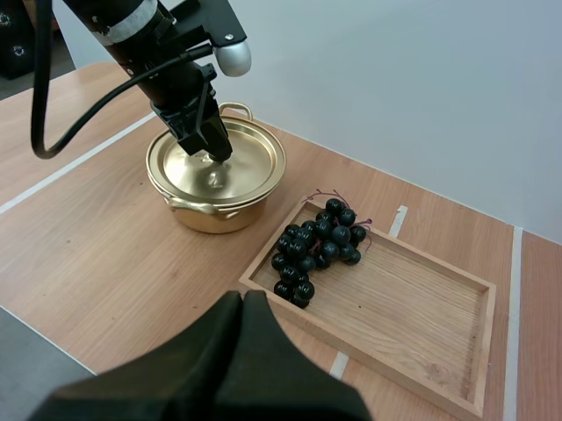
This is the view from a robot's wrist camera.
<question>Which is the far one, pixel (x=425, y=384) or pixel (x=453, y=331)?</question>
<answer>Pixel (x=453, y=331), I'd say.</answer>
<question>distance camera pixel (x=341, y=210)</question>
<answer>16.4 inches.</answer>
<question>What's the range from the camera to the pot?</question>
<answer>Close to 15.3 inches.</answer>
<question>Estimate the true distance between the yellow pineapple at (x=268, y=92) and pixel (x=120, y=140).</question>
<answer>This photo doesn't show any yellow pineapple.</answer>
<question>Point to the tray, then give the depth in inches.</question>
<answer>(x=413, y=299), 15.5 inches</answer>
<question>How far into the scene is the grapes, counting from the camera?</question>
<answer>That's 15.3 inches.</answer>
